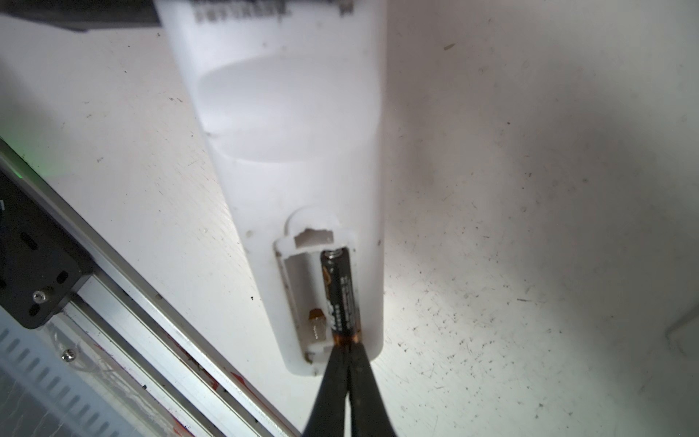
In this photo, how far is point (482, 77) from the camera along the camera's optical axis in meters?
0.178

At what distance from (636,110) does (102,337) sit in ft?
1.474

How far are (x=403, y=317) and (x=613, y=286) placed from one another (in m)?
0.164

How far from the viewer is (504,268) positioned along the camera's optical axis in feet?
0.627

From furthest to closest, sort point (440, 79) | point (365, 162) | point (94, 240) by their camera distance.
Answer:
point (94, 240)
point (440, 79)
point (365, 162)

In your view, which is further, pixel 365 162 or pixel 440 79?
pixel 440 79

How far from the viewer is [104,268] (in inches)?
7.84

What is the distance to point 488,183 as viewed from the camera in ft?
0.608

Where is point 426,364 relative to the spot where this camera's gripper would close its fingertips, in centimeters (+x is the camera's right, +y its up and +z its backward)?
(6.4, -6.4, -10.6)

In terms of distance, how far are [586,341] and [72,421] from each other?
431 millimetres

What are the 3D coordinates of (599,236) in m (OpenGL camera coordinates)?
(0.192, -0.016, -0.187)

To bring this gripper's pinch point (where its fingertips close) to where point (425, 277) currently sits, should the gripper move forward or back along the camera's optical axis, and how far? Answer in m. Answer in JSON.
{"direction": "forward", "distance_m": 0.099}

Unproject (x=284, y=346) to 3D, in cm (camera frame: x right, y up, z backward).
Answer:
(-2.5, -4.9, -9.6)

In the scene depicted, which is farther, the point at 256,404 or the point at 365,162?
the point at 256,404

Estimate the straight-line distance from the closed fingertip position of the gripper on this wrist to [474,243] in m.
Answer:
0.140

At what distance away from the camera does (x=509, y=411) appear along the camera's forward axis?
20.2 centimetres

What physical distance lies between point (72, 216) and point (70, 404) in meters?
0.150

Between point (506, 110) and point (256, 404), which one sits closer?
point (506, 110)

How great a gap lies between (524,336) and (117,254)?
33.6cm

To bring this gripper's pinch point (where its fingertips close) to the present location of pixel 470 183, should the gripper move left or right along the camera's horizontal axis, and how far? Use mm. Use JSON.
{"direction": "right", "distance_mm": 93}

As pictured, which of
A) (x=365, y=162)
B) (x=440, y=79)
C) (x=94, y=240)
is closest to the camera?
(x=365, y=162)

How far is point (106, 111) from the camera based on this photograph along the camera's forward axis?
187 millimetres

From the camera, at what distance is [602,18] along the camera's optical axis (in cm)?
17.3

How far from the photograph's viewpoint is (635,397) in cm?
19.9

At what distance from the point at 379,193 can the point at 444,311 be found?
0.159 meters

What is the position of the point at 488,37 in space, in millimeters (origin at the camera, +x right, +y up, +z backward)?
(101, 119, -176)

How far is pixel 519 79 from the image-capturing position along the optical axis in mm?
178
